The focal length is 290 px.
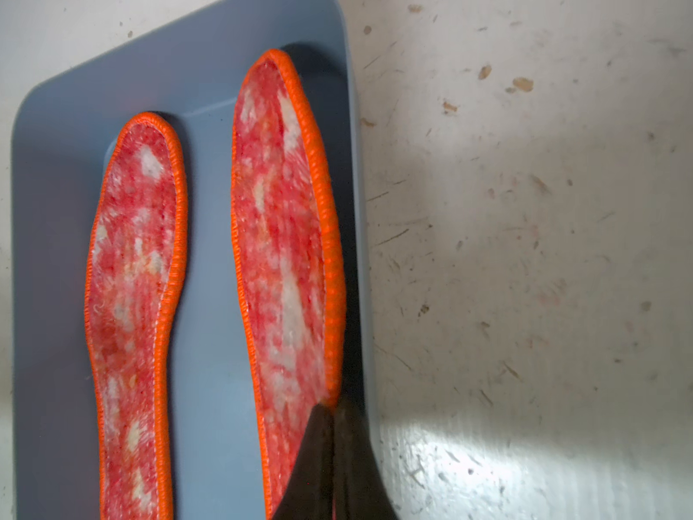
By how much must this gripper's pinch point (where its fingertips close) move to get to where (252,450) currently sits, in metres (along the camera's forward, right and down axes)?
(0.046, -0.042, 0.038)

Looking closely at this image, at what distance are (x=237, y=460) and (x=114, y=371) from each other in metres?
0.084

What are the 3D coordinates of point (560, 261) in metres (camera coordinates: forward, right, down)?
(0.111, 0.078, 0.000)

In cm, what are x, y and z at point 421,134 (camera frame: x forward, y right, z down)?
(12.5, 3.1, -5.0)

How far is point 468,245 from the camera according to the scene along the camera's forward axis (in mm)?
119

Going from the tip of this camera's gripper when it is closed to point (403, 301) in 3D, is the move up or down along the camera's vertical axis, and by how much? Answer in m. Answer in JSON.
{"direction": "up", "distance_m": 0.033}

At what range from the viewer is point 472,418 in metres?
0.118

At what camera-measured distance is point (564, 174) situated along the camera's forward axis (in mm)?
111

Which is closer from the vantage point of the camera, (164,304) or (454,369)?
(454,369)

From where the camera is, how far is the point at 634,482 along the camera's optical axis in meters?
0.104

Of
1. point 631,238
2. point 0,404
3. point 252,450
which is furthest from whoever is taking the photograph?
point 0,404

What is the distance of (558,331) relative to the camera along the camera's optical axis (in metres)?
0.111

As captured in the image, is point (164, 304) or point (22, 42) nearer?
point (164, 304)

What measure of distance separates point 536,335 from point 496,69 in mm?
97

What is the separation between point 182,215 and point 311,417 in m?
0.115

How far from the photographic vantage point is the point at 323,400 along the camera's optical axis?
0.087 m

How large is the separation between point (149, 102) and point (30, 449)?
0.184 m

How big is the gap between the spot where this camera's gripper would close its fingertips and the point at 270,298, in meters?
0.045

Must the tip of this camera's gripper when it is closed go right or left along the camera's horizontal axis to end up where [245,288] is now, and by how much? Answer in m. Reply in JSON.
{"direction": "left", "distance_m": 0.038}

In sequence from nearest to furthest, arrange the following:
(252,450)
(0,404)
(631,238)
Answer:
1. (631,238)
2. (252,450)
3. (0,404)

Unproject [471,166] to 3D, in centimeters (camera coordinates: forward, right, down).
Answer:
(12.0, 5.0, -3.5)

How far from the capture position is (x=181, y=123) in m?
0.158

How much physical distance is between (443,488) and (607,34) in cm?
17.0

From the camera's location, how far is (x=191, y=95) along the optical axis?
14.7cm

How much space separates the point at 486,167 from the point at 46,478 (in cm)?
26.2

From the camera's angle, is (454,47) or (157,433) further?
(157,433)

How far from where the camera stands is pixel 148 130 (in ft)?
0.487
